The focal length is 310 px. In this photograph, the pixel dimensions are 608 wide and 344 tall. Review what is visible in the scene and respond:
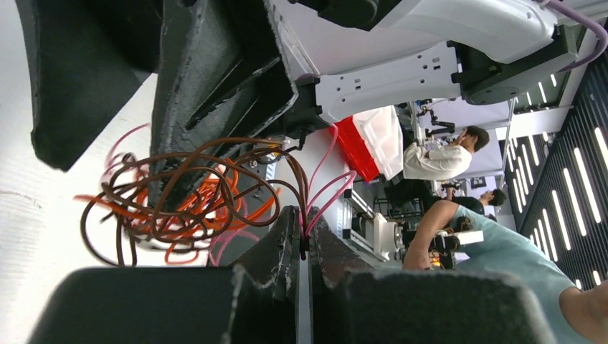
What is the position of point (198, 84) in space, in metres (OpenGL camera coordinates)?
(-0.044, 0.036, -0.124)

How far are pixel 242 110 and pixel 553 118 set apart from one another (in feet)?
13.828

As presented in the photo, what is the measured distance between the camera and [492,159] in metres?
3.735

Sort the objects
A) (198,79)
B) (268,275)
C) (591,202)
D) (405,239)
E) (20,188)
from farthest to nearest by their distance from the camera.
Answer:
(591,202) > (405,239) > (20,188) > (198,79) > (268,275)

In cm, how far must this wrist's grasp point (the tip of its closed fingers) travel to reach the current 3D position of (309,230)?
3.9

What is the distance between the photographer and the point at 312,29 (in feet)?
2.443

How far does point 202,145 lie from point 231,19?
54mm

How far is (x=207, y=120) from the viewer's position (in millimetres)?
134

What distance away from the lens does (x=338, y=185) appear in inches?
36.29

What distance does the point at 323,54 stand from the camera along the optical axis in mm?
821

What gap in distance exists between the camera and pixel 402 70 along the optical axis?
1.382ft

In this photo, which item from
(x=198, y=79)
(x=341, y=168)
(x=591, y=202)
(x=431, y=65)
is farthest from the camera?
(x=591, y=202)

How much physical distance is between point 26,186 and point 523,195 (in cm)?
452.6

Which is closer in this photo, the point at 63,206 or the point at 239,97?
the point at 239,97

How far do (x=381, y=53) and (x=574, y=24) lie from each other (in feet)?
1.764

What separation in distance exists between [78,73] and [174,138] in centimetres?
6.4

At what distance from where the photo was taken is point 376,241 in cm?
111.0

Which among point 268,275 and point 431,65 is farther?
point 431,65

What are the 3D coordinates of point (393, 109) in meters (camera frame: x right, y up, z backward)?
(0.275, 0.209, -0.998)

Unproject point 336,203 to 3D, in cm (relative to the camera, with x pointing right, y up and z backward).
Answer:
(8.1, -8.2, -88.9)

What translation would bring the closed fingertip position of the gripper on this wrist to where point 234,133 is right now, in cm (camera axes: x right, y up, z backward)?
(-3.4, 3.8, -0.3)

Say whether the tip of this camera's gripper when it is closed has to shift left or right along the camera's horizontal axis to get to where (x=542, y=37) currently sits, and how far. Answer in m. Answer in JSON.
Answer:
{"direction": "right", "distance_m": 0.231}

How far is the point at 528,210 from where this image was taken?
145.66 inches

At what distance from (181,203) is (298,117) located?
1.203ft

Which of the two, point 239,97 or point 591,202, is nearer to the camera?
point 239,97

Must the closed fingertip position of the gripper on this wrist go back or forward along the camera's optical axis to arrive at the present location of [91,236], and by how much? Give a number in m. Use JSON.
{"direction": "forward", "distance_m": 0.143}

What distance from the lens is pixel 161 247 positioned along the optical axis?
1.178ft
